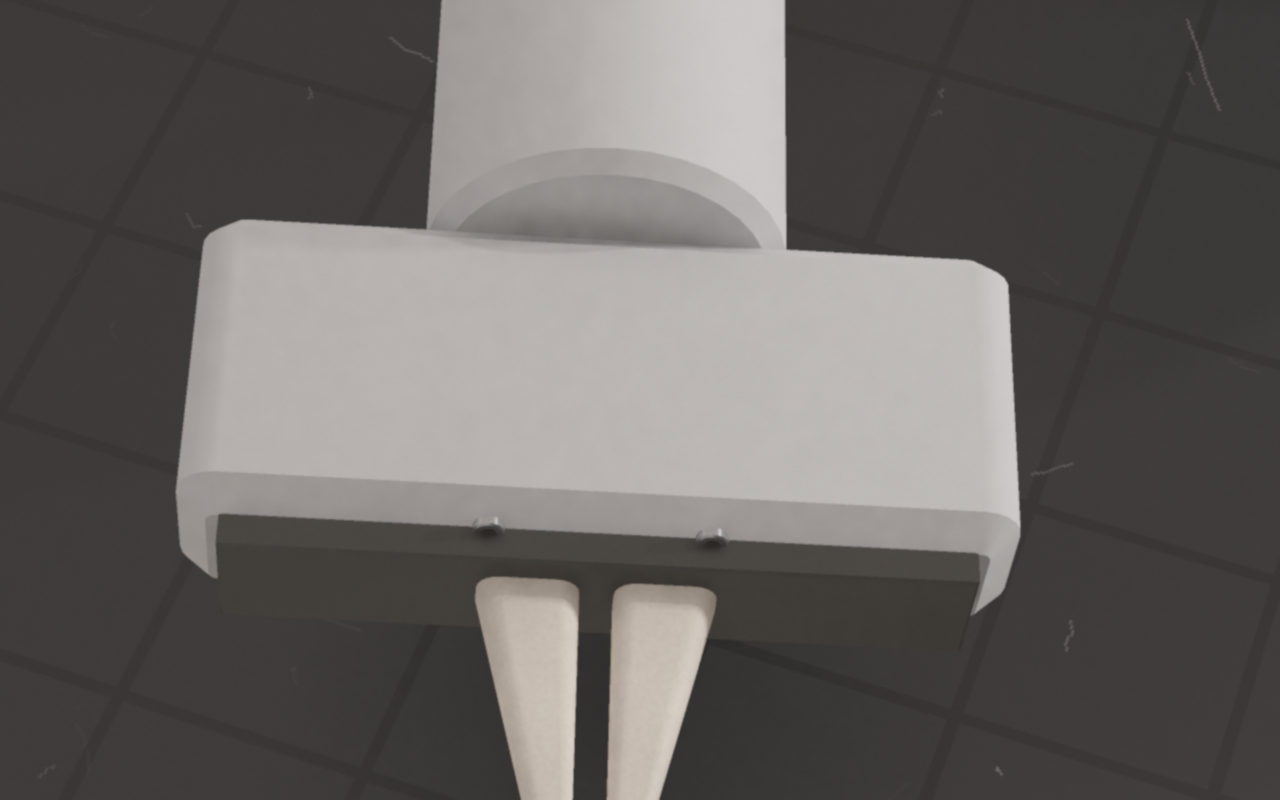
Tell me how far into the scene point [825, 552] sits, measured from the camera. 52.7 cm
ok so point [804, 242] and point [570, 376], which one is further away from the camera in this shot point [804, 242]
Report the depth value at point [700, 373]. 53.9 cm
